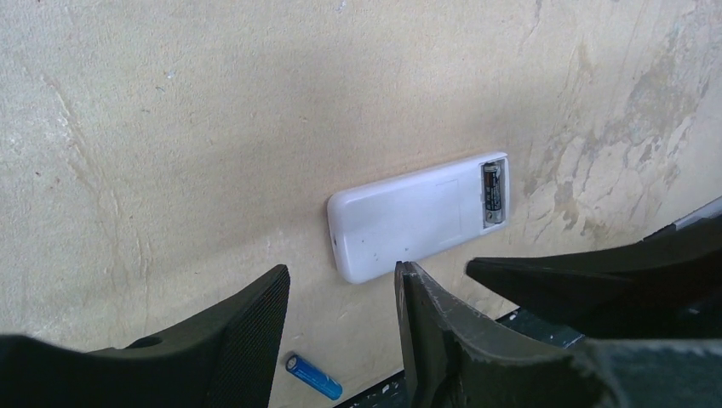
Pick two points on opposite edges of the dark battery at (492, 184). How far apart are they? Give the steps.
Physical size ≈ 4.2 cm
Endpoints: (491, 162), (494, 223)
Apparent size = √((494 − 491)² + (223 − 162)²) = 61 px
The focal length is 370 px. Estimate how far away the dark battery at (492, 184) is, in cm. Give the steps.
Depth = focal length × physical size / apparent size = 370 × 4.2 / 61 = 25.5 cm
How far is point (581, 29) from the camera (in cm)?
27.6
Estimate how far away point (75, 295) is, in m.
0.16
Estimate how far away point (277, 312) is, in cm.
11.9
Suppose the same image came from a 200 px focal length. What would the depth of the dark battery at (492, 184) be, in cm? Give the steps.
Depth = focal length × physical size / apparent size = 200 × 4.2 / 61 = 13.8 cm
